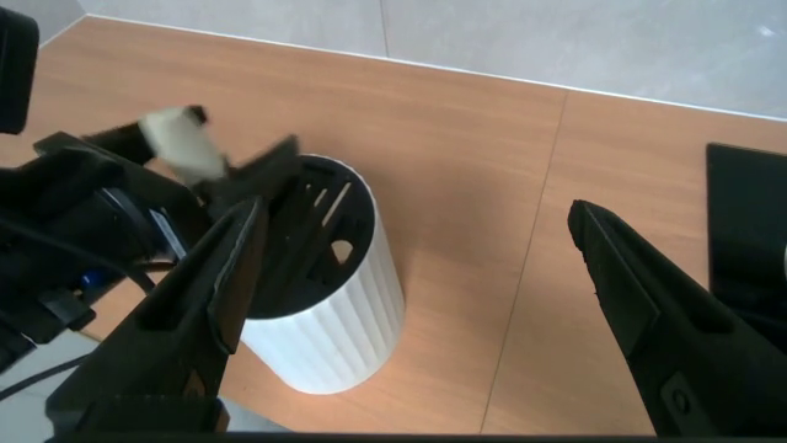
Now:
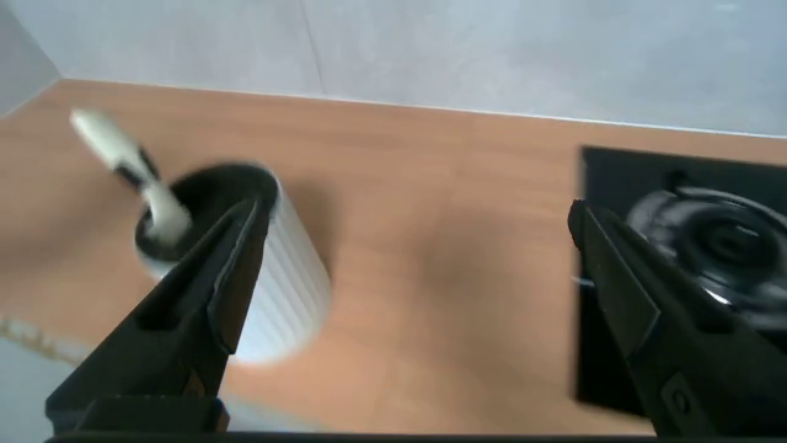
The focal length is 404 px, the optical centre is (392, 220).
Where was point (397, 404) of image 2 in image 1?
out of view
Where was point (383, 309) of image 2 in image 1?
[466, 331]
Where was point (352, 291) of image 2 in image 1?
[428, 305]
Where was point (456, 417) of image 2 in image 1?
out of view
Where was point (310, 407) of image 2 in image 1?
out of view
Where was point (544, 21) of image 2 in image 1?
out of view
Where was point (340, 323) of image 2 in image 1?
[415, 344]
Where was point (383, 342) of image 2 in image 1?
[467, 373]
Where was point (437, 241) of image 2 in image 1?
[529, 251]
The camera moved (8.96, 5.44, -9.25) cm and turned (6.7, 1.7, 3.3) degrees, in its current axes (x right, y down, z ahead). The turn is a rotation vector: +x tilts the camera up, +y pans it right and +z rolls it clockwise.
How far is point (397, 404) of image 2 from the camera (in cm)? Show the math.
Same point in image 1: out of view, so can't triangulate
Depth by eye ≈ 45.3 cm
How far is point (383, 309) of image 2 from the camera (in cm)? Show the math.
Same point in image 1: (466, 331)
Lens distortion: small
Corrected for the turn = (466, 331) rotated by (-6.7, -1.7, -3.3) degrees = (464, 379)
Parallax in x = 464 - 383 = 81 px
Pixels from centre = 464 - 392 = 72 px
Depth = (focal length * move right - pixels from centre * move ahead) / parallax = (404 * 8.96 - 72 * (-9.25)) / 81 = (3619.84 - (-666)) / 81 = 4285.84 / 81 = 52.9 cm
